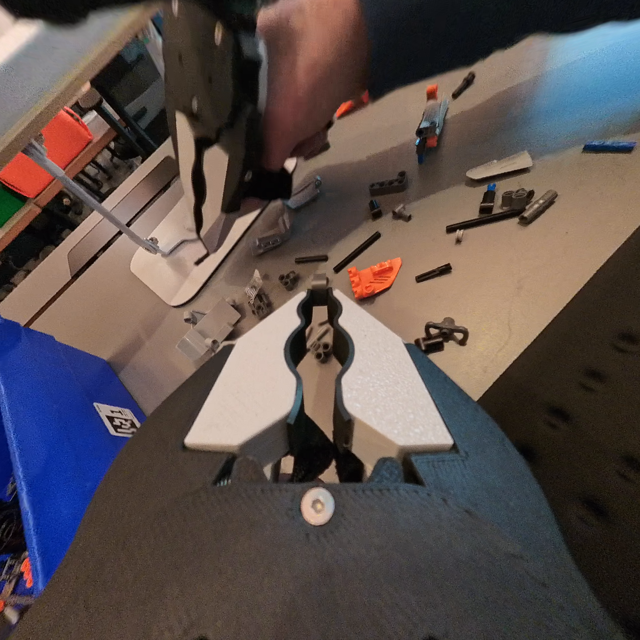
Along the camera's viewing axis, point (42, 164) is 20.0 cm out.
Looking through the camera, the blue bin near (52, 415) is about 15.4 cm away.
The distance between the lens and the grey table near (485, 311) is 16.2 cm.
